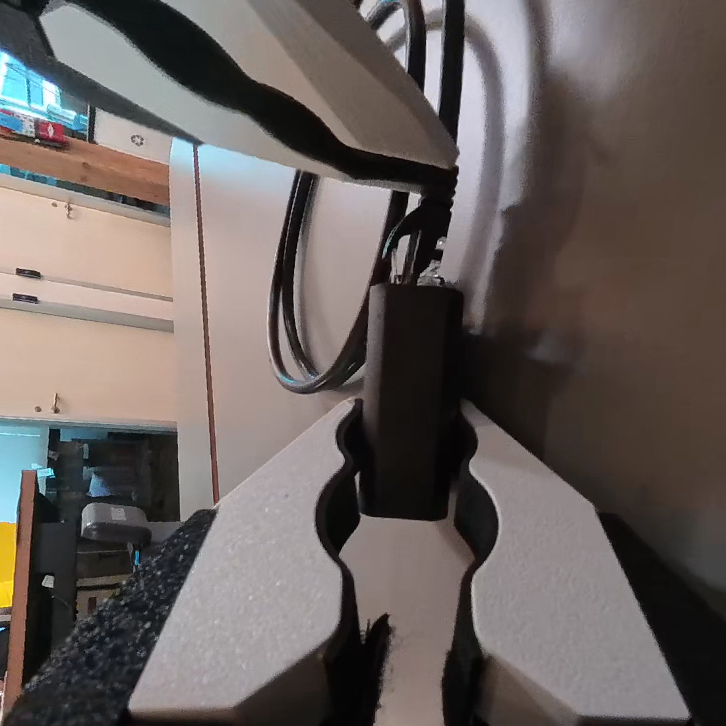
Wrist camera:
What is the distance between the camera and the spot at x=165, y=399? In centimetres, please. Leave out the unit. 433.5
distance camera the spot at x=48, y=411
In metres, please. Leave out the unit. 3.899
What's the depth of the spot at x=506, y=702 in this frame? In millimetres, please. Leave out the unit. 61
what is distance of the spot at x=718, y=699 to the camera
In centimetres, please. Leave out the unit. 5.5
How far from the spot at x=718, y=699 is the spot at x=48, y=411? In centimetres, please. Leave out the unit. 445.6
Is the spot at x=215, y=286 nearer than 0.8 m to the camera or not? yes
